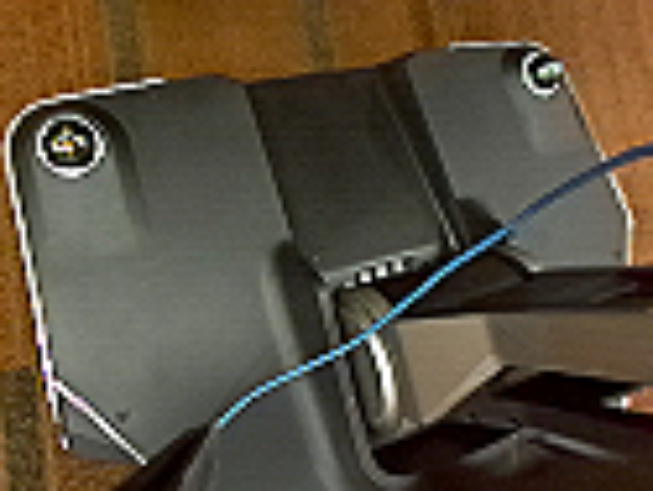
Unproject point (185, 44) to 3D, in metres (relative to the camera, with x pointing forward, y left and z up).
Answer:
(0.718, 0.219, 0.312)

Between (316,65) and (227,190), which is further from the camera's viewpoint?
(316,65)

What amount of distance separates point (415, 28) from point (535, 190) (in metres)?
0.476

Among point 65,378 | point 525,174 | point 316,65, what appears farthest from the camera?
point 316,65

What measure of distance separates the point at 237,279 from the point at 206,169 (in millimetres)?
106

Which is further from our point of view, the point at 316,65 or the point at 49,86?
the point at 316,65

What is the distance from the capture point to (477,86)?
556 mm

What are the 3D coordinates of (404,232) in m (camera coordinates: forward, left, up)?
(0.498, -0.080, 0.014)

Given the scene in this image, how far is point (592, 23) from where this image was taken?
105.9 centimetres

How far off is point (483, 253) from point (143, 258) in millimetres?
307

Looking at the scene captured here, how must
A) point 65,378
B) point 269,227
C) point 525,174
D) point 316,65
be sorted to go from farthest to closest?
point 316,65 → point 525,174 → point 269,227 → point 65,378

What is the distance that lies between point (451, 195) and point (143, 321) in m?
0.329

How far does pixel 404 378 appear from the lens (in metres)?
0.379

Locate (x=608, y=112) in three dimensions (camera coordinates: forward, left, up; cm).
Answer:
(104.1, -58.5, 27.9)

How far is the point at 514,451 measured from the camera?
44.7cm

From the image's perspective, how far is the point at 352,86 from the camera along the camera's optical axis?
535 mm

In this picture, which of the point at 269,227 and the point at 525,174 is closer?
the point at 269,227

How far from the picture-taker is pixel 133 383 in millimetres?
367

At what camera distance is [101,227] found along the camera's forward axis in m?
0.385

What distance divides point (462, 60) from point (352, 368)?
0.377m

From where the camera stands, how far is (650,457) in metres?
0.231

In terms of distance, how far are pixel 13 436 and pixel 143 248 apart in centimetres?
39.2

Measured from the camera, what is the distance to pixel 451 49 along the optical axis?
1.826ft
